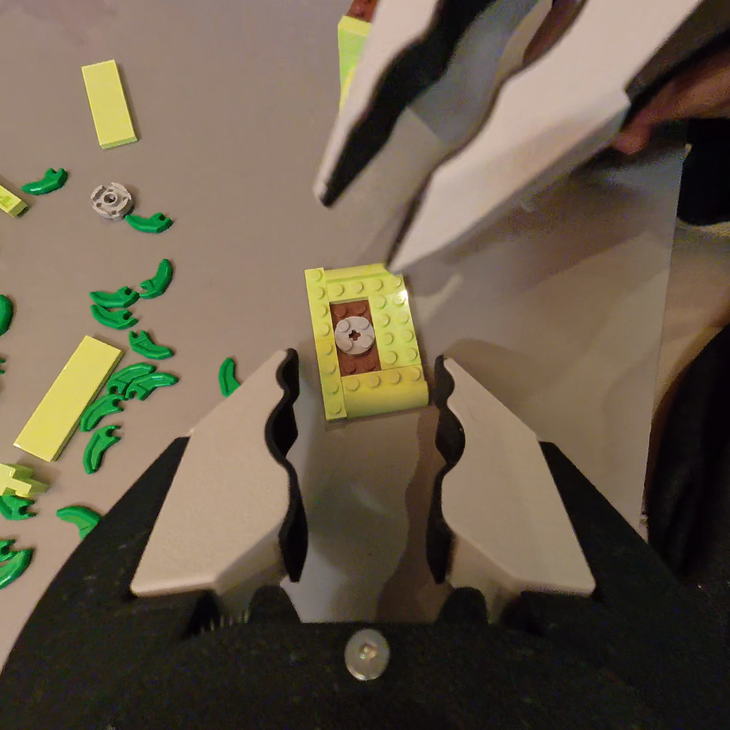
* **the surface at (695, 129) depth beyond the surface at (652, 487) (centimetres):** 3.8
* **the surface at (708, 148) depth estimate (centimetres):** 18.8
* **viewer distance to the surface at (176, 635) (centimetres):** 5.3
